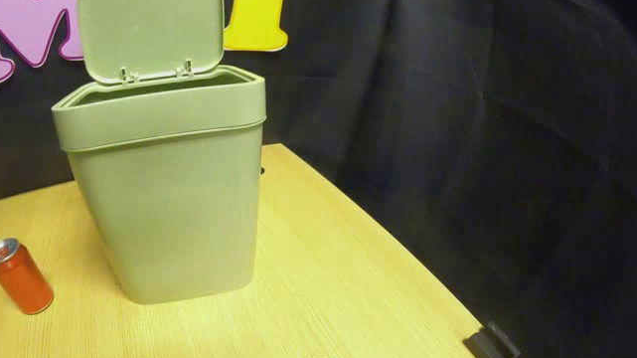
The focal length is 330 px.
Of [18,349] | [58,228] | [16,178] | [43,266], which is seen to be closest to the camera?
[18,349]

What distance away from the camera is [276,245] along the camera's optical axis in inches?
18.96

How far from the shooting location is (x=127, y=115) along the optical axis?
22.0 cm

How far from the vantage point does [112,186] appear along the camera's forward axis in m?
0.24

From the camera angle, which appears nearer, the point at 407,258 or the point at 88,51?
the point at 88,51

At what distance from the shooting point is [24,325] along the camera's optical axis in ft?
0.78

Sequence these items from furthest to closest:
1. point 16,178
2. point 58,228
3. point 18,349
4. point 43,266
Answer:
point 16,178 → point 58,228 → point 43,266 → point 18,349

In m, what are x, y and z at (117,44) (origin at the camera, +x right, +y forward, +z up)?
(-0.237, 0.326, 0.218)

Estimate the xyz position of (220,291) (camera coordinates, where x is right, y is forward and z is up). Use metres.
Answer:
(-0.121, 0.365, -0.161)

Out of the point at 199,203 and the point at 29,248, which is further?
the point at 29,248

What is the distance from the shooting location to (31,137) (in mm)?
453

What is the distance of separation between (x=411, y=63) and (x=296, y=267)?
0.60 meters

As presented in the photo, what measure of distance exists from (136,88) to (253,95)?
0.21m

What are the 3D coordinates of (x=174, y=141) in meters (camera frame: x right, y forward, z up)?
(-0.119, 0.252, 0.040)

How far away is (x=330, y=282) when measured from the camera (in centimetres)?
42.3

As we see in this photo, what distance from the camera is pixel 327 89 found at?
2.582ft

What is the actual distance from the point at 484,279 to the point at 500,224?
0.15 meters

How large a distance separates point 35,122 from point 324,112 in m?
0.68

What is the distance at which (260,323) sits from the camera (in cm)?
33.9

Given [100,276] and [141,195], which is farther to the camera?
[100,276]

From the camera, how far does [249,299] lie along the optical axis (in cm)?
37.1

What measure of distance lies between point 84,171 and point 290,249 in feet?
1.07

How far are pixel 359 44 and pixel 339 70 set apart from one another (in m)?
0.10
